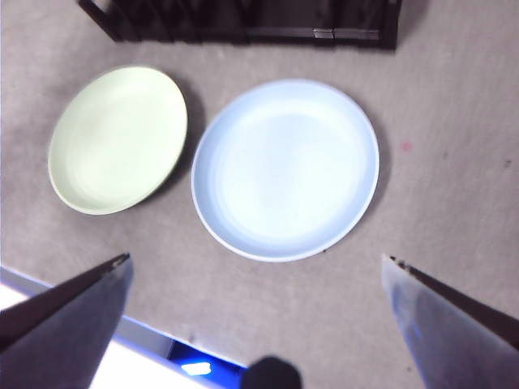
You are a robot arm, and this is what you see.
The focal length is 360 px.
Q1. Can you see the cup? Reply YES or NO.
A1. NO

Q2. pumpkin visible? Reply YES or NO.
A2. NO

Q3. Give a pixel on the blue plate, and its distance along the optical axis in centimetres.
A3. column 286, row 168, 40.0 cm

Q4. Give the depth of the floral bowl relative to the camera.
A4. I can't answer that: there isn't a floral bowl in the photo.

